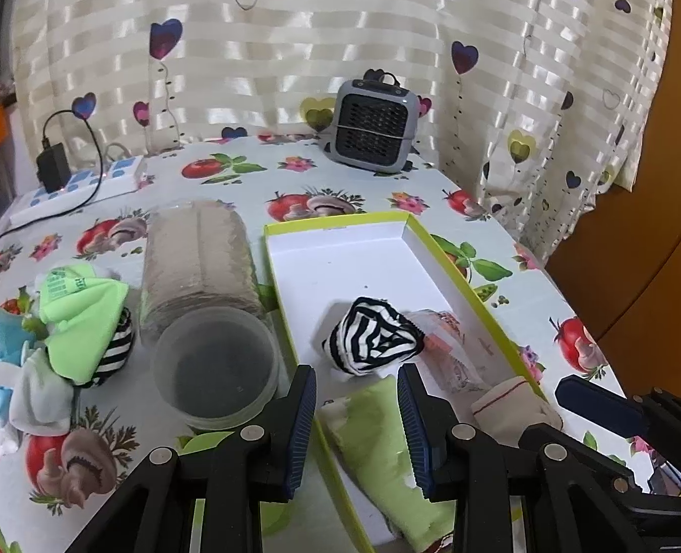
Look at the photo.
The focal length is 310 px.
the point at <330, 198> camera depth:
377 mm
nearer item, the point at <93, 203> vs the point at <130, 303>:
the point at <130, 303>
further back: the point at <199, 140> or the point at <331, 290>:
the point at <199, 140>
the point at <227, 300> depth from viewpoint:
174 mm
